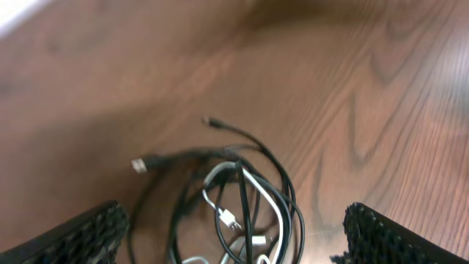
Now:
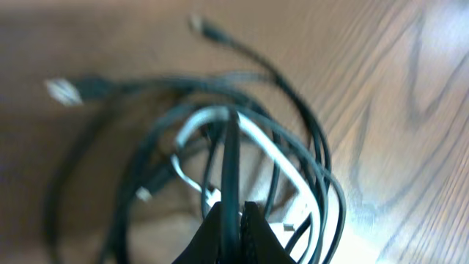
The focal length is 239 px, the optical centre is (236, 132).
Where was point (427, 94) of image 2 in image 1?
[364, 145]
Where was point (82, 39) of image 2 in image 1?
[148, 135]
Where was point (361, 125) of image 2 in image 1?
[316, 170]
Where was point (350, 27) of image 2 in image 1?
[303, 109]
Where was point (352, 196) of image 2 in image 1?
[314, 219]
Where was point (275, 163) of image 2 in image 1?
[258, 198]
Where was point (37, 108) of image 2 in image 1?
[125, 174]
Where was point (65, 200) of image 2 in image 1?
[137, 224]
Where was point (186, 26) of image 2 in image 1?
[202, 122]
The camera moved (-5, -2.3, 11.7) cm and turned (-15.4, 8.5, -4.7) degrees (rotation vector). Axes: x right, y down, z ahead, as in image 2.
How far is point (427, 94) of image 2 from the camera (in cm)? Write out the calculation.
In image 1: (364, 145)
Lens distortion: small
With the camera's turn undone = (364, 145) rotated by (15.4, -8.5, 4.7) degrees = (324, 90)
Disparity in x = 324 - 427 = -103 px
Pixels from centre = 324 - 236 = 88 px
Depth = (focal length * move right - pixels from centre * move ahead) / disparity = (239 * (-5) - 88 * 11.7) / (-103) = (-1195 - 1029.6) / (-103) = -2224.6 / (-103) = 21.6 cm
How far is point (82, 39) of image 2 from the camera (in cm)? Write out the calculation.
In image 1: (148, 135)
Lens distortion: small
With the camera's turn undone = (148, 135) rotated by (15.4, -8.5, 4.7) degrees = (103, 57)
Disparity in x = 103 - 82 = 21 px
Pixels from centre = 103 - 236 = -133 px
Depth = (focal length * move right - pixels from centre * move ahead) / disparity = (239 * (-5) - (-133) * 11.7) / 21 = (-1195 - (-1556.1)) / 21 = 361.1 / 21 = 17.2 cm
